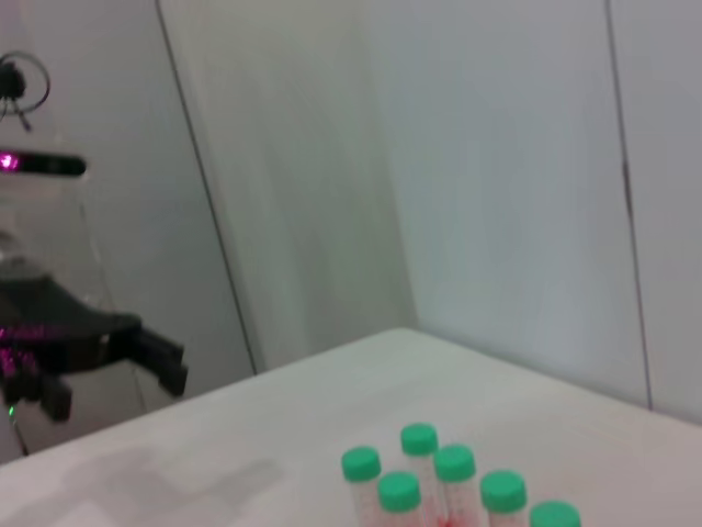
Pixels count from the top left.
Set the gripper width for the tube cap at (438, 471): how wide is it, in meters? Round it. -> roughly 0.02 meters
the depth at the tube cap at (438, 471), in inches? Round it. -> Close to 15 inches.
